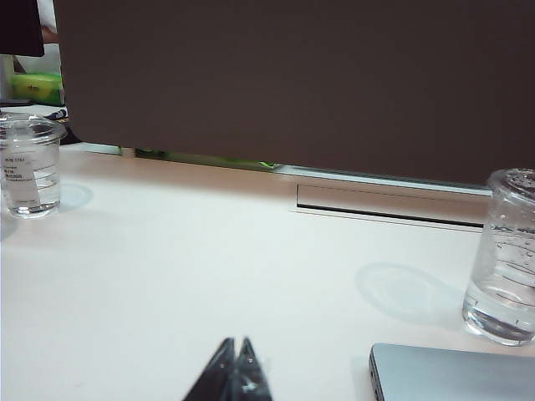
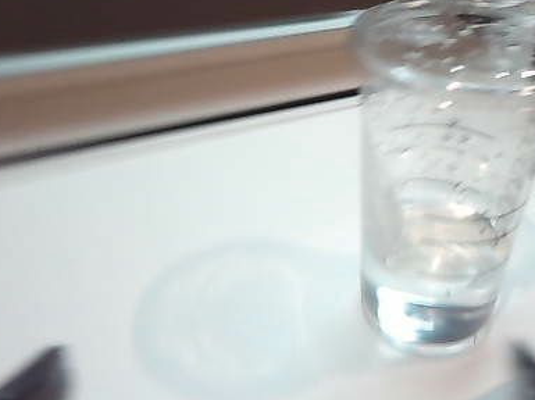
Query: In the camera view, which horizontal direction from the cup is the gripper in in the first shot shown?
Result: Right.
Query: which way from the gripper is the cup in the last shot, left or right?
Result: Right.
